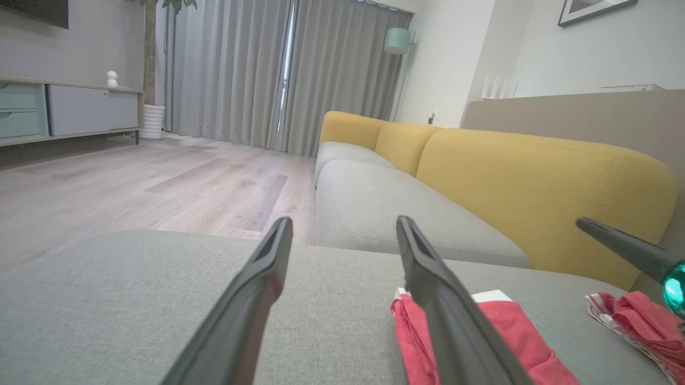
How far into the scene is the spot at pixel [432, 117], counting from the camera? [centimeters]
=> 230.4 cm
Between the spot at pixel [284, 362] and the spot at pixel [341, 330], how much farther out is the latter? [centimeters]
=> 4.4 cm
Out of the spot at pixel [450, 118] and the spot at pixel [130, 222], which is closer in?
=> The spot at pixel [130, 222]
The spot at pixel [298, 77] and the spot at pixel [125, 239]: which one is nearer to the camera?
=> The spot at pixel [125, 239]
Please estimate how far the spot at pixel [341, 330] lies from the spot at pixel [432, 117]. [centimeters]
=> 236.2 cm
